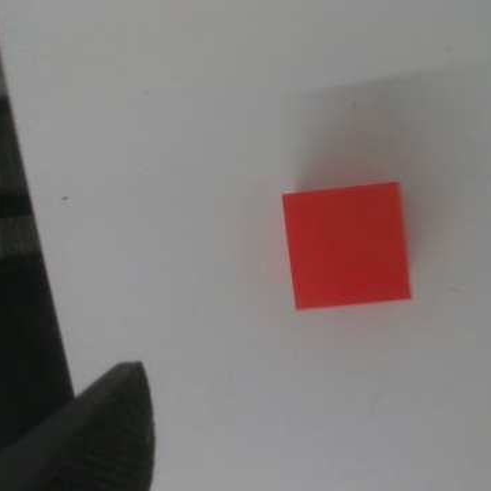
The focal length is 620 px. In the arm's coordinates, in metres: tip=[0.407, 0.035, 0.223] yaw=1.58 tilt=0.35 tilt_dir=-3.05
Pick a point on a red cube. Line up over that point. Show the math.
Red cube: pixel (348, 246)
Where the gripper would land: (346, 302)
Error right in the image ~ 0.002 m
Error up in the image ~ 0.029 m
Image right, in the arm's axes = (cos(yaw), sin(yaw)) = (cos(1.58), sin(1.58)) = (-0.009, 1.000)
Image up, in the arm's axes = (-sin(yaw), cos(yaw)) = (-1.000, -0.009)
Move = error right * image right + error up * image up = 0.002 * (-0.009, 1.000) + 0.029 * (-1.000, -0.009) = (-0.029, 0.002) m
New position = tip + move = (0.407, 0.035) + (-0.029, 0.002) = (0.378, 0.037) m
Distance to move = sqrt((-0.029)**2 + 0.002**2) = 0.029 m
Already lined up (within 0.02 m)? 0.029 >= 0.02, so no
